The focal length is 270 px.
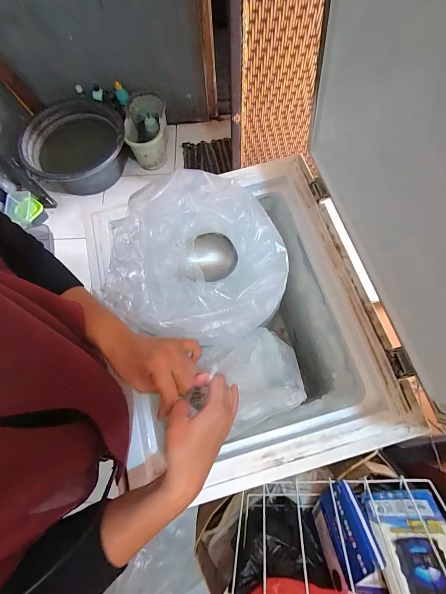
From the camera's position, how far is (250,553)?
0.395 m

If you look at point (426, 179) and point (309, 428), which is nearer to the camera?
point (309, 428)

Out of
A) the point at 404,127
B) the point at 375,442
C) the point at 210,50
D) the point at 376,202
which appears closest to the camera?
the point at 375,442

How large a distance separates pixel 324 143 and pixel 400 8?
25.4cm

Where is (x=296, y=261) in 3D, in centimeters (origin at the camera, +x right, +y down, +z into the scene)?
(16.5, -8.0, 60.3)

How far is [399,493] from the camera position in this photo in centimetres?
40.6

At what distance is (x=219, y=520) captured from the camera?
491mm

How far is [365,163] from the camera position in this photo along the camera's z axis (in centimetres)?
52.5

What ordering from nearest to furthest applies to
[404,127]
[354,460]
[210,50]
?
[404,127], [354,460], [210,50]

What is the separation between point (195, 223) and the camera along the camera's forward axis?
440 mm

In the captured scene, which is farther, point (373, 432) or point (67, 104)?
point (67, 104)

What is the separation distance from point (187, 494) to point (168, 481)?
2.7 cm

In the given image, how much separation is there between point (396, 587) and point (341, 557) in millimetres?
67

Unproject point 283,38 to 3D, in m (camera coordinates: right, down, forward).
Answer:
(0.183, -0.789, 0.814)

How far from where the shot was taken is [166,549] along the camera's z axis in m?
0.859

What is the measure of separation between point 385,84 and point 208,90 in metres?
1.512

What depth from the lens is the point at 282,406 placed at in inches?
17.47

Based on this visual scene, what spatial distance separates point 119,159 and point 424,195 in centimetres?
142.4

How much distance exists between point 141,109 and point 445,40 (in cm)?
158.0

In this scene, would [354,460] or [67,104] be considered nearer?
[354,460]

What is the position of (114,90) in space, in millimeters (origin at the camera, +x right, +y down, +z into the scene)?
(-563, -1074, 1387)

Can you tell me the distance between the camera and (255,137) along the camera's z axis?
1122mm

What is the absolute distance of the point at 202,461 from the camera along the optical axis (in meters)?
0.286
